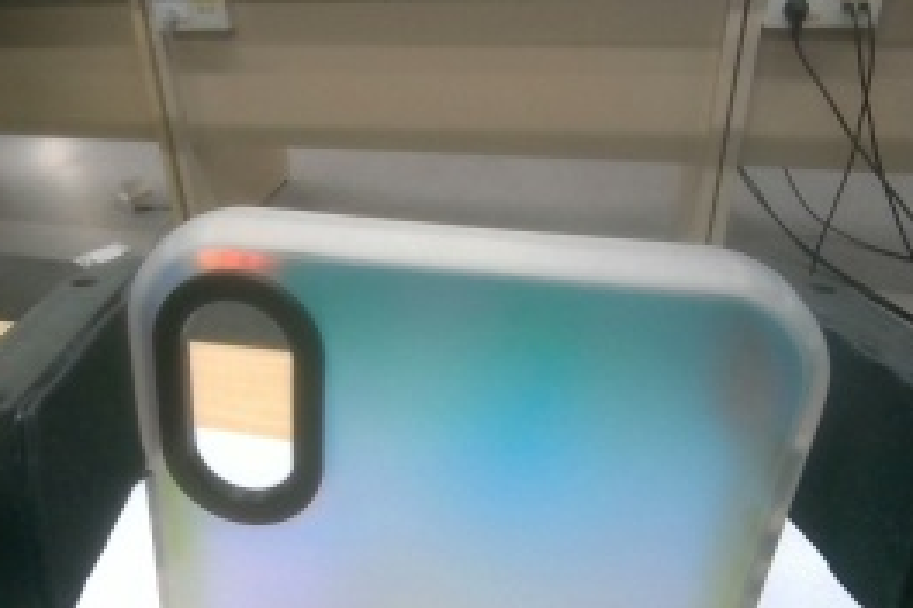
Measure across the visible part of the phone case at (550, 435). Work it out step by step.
Real size ≈ 7.1 cm
Edges: (143, 435), (814, 435)
Apparent size = 814 − 143 = 671 px
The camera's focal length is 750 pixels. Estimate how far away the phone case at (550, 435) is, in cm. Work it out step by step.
Depth = focal length × real size ÷ apparent size = 750 × 7.1 ÷ 671 = 7.9 cm
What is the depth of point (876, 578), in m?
0.080
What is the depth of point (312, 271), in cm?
7.5
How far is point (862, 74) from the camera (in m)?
1.289
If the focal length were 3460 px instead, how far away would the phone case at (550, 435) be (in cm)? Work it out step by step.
Depth = focal length × real size ÷ apparent size = 3460 × 7.1 ÷ 671 = 36.6 cm
